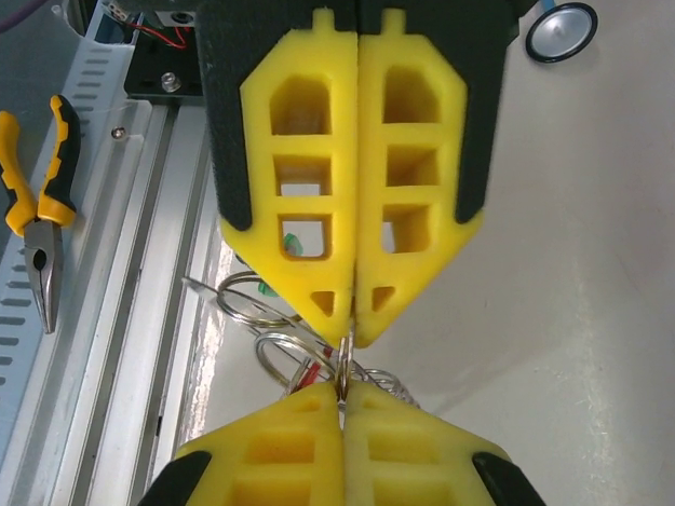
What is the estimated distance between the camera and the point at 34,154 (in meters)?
0.28

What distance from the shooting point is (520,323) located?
0.24m

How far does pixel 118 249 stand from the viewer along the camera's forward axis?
0.26 metres

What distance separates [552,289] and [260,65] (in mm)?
232

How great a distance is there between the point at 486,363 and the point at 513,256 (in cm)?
6.7

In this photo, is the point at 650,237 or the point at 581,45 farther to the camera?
the point at 581,45

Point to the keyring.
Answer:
(343, 363)

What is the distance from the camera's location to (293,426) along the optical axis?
7.1 centimetres

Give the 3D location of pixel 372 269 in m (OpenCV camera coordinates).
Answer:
(0.007, 0.003, 0.085)

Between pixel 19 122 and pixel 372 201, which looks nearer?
pixel 372 201

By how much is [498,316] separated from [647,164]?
0.15 m

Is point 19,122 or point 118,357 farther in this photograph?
point 19,122

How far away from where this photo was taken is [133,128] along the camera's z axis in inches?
11.48

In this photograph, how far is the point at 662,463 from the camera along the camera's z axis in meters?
0.21

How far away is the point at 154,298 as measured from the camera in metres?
0.25

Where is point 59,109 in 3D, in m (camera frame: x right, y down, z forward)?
(-0.181, -0.094, 0.274)

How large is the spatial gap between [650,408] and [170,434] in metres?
0.26

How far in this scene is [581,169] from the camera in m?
0.28
